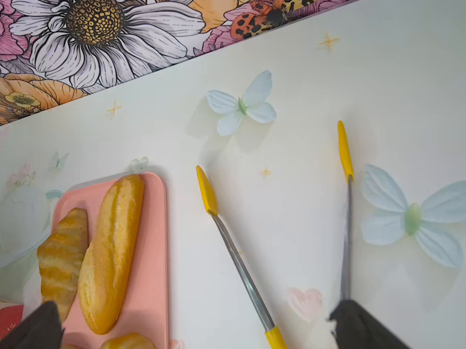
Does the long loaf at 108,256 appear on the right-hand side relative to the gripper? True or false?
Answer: false
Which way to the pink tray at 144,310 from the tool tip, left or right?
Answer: left
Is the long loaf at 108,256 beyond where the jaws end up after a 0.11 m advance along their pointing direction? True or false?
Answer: true
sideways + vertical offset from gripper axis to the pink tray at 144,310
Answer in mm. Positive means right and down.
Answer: [-73, 258]
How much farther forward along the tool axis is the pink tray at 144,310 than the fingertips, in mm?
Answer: 184
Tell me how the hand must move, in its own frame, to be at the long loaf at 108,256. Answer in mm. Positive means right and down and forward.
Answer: [-121, 198, 213]
